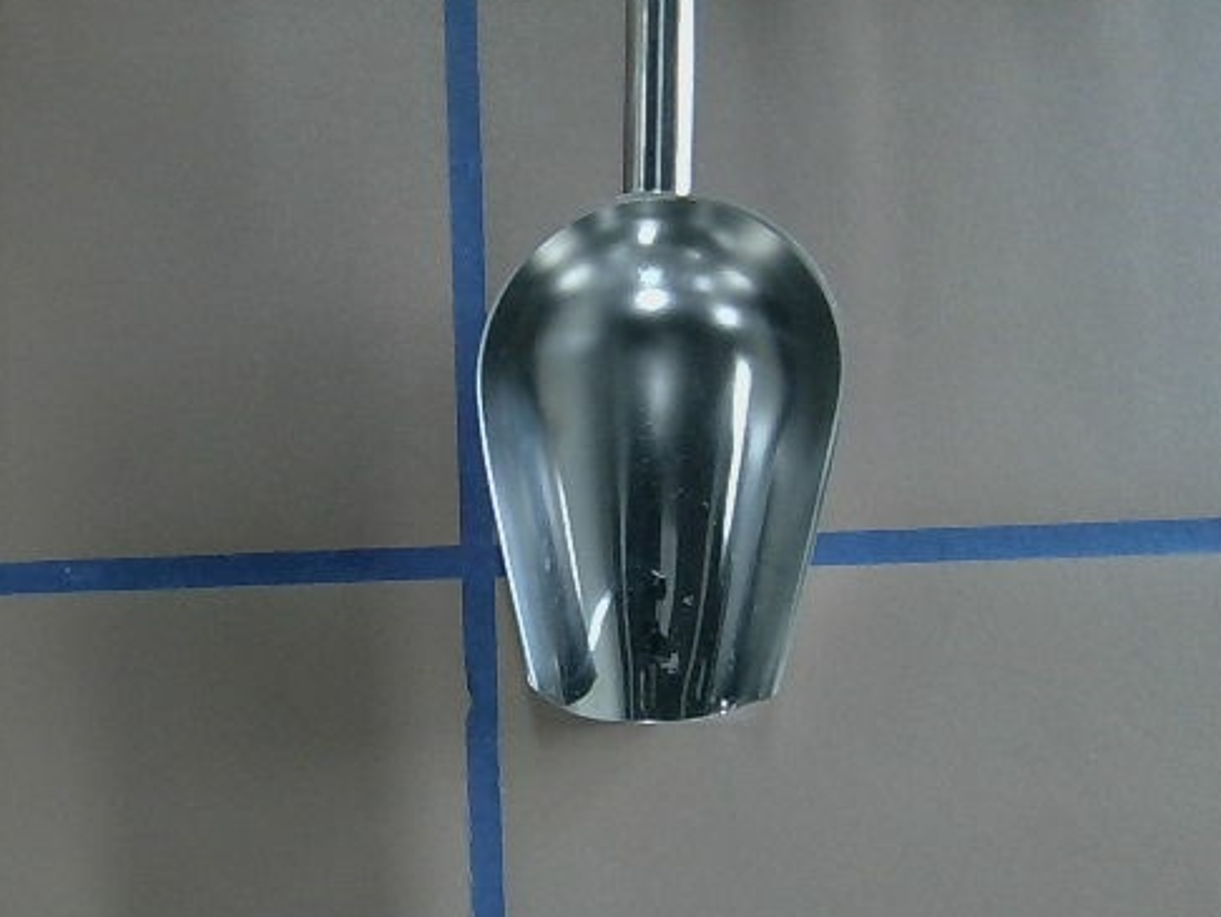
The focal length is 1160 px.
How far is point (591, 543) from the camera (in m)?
0.324
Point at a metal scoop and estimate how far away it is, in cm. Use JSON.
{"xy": [659, 370], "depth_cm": 31.2}
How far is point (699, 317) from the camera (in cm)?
30.8
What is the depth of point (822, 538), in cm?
34.6
